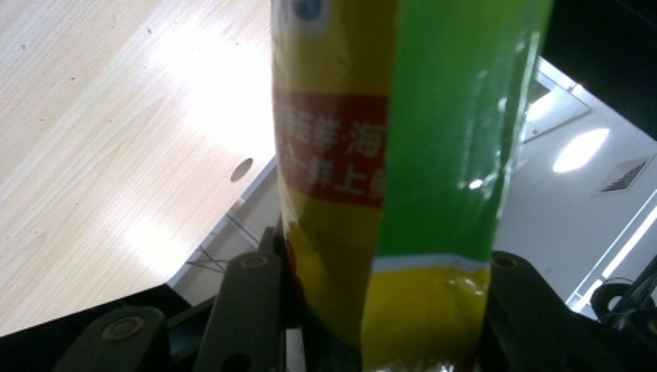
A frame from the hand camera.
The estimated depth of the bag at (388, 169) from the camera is 5.3 centimeters.
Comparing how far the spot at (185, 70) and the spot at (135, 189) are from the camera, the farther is the spot at (135, 189).
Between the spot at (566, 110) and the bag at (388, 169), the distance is 440.9 centimeters.
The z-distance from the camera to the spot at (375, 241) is 5.7 centimeters.
